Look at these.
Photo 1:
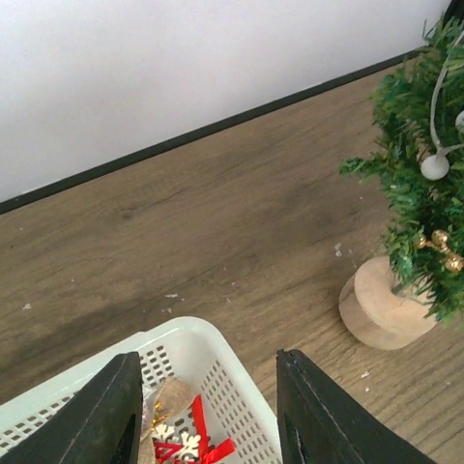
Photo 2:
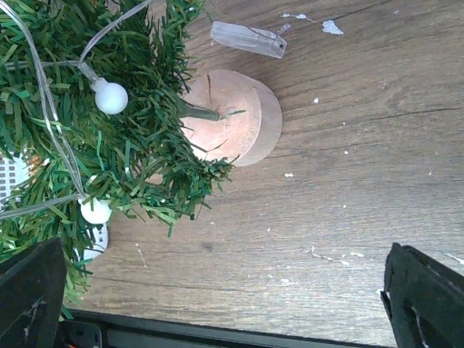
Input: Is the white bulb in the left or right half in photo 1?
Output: right
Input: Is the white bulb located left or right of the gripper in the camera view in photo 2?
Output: left
